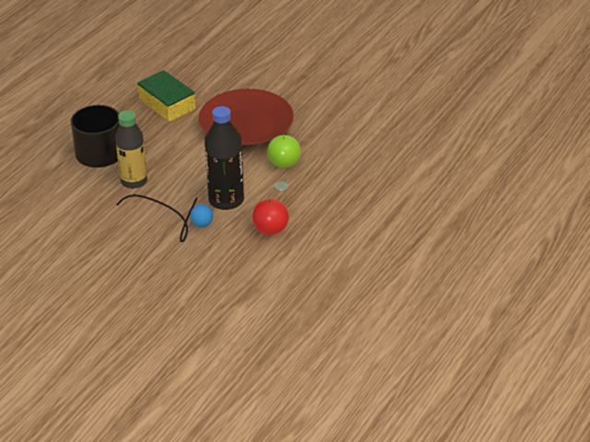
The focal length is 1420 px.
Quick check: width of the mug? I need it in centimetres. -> 7
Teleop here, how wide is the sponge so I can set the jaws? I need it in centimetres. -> 8
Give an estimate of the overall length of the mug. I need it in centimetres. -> 12
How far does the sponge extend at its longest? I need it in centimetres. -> 11
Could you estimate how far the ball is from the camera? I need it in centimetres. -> 243
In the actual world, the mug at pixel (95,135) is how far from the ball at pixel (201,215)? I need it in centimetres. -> 27
